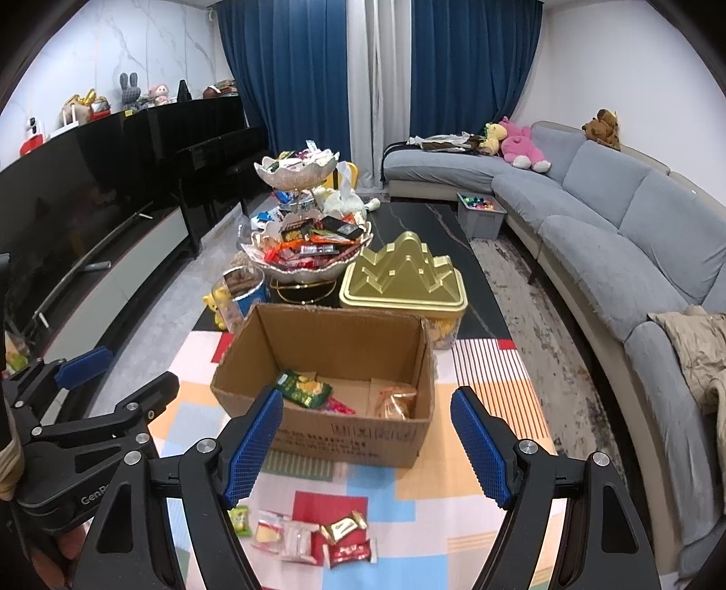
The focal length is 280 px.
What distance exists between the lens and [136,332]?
1092 millimetres

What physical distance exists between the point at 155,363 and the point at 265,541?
1.075 metres

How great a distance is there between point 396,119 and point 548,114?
1534 mm

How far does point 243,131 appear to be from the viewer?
5.653 feet

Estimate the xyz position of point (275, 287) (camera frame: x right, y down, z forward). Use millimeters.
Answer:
(-178, -50, 523)

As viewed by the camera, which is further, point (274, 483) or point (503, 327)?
point (503, 327)

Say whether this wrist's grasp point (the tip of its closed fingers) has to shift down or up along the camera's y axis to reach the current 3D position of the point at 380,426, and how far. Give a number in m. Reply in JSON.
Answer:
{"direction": "down", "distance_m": 0.067}

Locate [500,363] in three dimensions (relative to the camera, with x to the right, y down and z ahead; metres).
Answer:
(0.239, 0.091, 0.455)

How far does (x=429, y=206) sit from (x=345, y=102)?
1.716 metres

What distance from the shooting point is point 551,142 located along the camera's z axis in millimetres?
1586

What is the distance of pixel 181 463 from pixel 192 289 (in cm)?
157.9

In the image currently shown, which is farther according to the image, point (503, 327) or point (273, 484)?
point (503, 327)

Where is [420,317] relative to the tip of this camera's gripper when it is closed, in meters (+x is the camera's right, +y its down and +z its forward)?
(0.064, -0.030, 0.208)

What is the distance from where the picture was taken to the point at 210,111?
1554 mm

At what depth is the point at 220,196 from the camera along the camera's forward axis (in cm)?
181.1

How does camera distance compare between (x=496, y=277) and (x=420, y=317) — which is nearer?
(x=420, y=317)

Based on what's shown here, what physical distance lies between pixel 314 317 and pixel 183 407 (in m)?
0.301

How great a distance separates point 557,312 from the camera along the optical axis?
3.647 feet

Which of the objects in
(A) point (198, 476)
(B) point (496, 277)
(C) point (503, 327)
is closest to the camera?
(A) point (198, 476)

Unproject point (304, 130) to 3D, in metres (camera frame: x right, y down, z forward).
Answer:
(-0.560, -1.631, 2.072)

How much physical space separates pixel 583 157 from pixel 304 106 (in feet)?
7.411

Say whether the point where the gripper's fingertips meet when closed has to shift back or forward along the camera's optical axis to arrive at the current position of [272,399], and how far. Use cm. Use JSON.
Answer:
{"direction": "back", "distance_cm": 2.1}

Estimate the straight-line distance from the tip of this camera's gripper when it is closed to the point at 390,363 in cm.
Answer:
27.5

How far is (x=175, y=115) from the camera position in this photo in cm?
117.7

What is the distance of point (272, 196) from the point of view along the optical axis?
2.397m

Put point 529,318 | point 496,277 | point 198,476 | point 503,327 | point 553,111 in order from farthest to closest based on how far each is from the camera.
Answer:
point 553,111 → point 496,277 → point 529,318 → point 503,327 → point 198,476

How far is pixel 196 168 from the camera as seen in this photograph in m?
1.253
